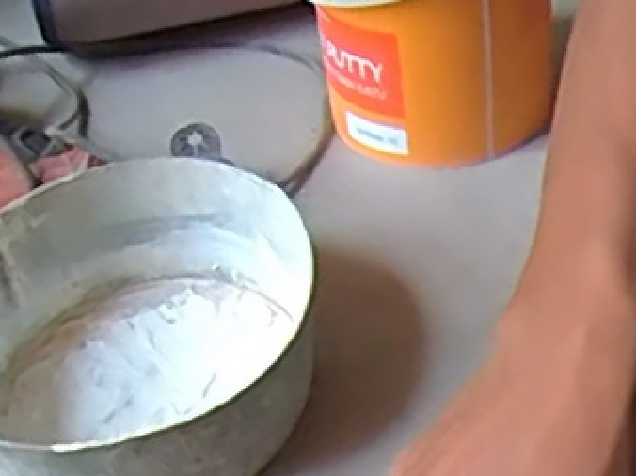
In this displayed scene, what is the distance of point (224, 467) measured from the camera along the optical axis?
49.7 centimetres

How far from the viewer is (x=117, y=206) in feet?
1.96

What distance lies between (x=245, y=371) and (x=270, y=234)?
7.4cm

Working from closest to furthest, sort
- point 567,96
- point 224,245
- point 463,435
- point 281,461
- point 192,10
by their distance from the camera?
point 463,435
point 567,96
point 281,461
point 224,245
point 192,10

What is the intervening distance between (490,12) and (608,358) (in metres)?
0.34

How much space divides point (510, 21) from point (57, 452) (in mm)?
354

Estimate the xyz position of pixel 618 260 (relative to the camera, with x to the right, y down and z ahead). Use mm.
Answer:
(92, 7, 323)

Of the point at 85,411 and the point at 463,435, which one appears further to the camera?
the point at 85,411

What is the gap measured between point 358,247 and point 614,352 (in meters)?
0.33

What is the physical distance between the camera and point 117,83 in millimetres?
800

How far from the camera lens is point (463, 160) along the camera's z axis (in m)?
0.68

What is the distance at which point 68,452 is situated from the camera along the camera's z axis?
45.0 centimetres

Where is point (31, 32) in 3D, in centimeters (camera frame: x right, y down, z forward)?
(-20.9, -15.0, 80.5)

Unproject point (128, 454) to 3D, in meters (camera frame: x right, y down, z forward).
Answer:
(-0.078, 0.089, 0.454)

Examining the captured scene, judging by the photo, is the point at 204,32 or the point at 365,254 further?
the point at 204,32

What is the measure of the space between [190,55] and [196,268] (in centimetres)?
25.5

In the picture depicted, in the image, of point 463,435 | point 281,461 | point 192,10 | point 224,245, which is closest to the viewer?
point 463,435

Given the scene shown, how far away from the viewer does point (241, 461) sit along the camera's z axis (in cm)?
50.8

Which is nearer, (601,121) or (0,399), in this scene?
(601,121)

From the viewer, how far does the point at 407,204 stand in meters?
0.66

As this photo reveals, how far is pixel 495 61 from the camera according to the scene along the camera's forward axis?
0.64 m

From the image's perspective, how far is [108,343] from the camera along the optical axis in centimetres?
59.6

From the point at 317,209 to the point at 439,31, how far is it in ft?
0.43
